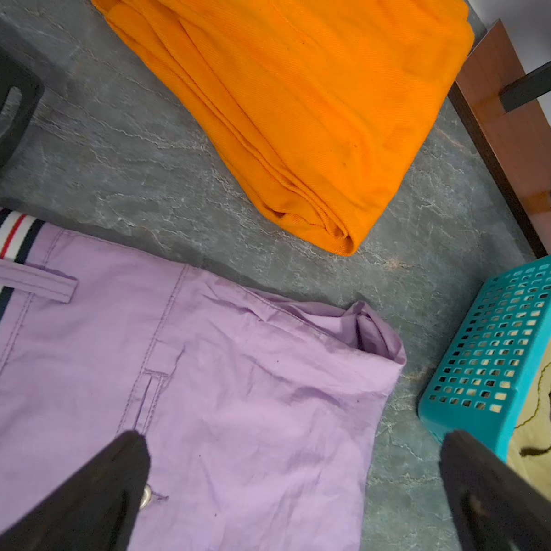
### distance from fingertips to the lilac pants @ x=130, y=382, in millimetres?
135 millimetres

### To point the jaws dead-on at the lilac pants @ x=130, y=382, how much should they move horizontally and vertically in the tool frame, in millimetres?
left 95 millimetres and down 54 millimetres

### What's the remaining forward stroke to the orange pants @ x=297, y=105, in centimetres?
20.6 centimetres

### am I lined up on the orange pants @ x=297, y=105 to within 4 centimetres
no

